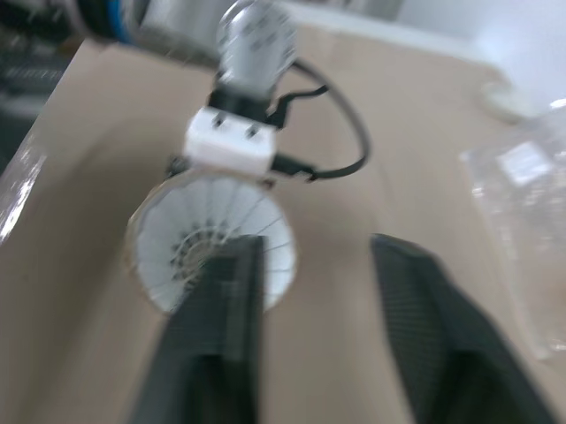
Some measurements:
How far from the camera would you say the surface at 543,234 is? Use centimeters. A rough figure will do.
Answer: 38 cm
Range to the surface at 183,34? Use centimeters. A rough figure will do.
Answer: 24 cm
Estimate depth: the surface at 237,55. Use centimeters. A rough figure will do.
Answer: 23 cm
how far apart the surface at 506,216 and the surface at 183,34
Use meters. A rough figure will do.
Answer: 0.40 m
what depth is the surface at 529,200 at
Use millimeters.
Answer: 405 mm
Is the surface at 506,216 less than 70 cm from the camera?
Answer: Yes
